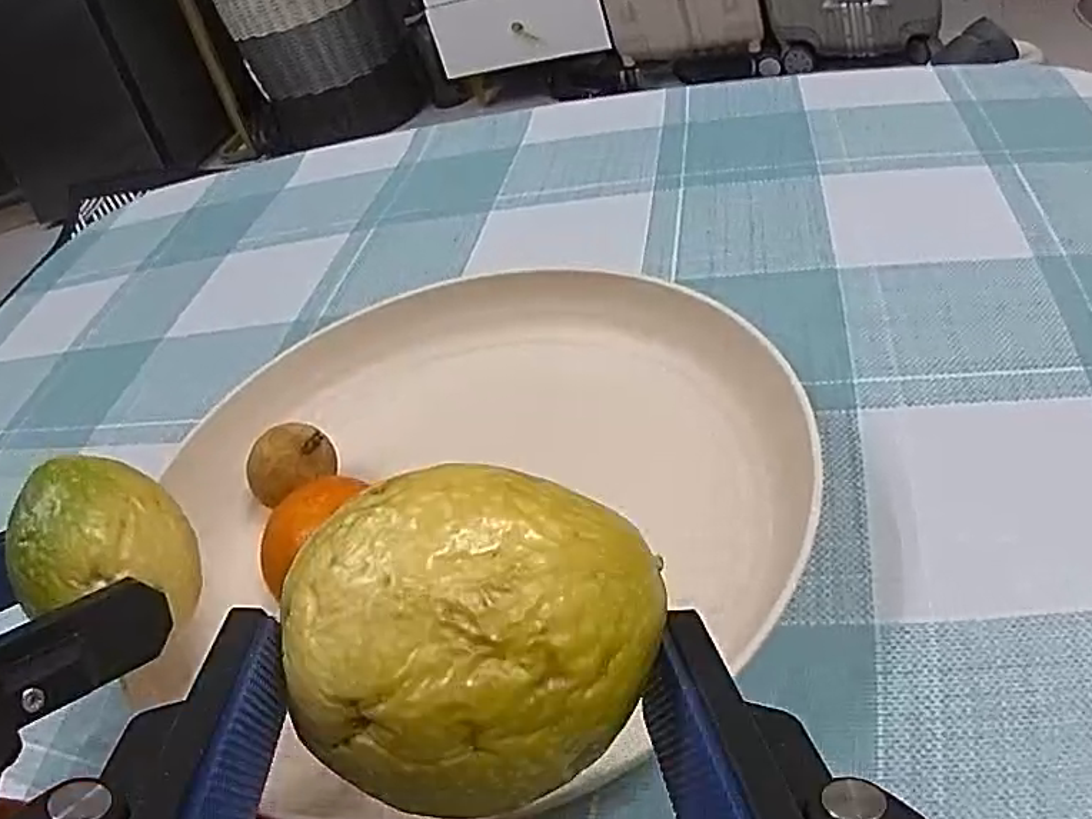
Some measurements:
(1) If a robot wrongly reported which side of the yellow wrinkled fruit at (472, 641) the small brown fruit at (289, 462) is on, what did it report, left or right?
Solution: right
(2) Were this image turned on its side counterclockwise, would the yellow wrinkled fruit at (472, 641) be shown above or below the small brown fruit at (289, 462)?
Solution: above
